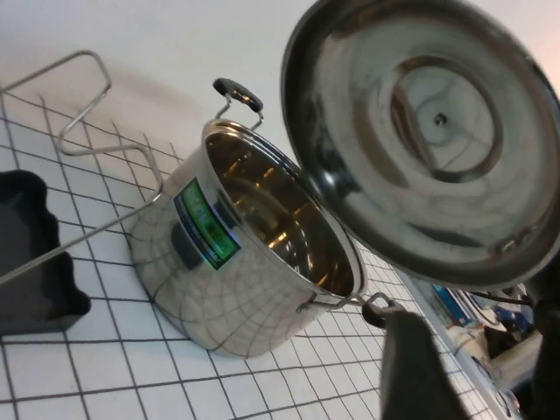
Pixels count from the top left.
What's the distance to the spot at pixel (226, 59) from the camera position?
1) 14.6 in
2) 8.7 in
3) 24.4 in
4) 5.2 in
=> 3
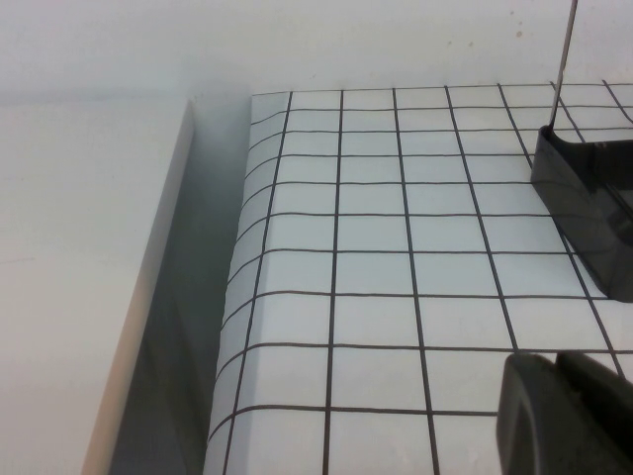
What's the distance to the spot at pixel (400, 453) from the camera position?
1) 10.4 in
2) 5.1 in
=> 1
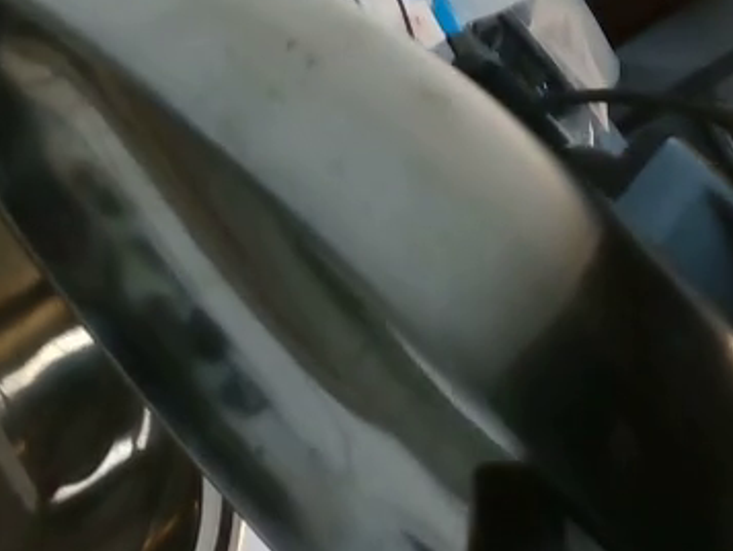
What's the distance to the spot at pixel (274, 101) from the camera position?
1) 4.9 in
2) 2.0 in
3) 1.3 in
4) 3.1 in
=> 1
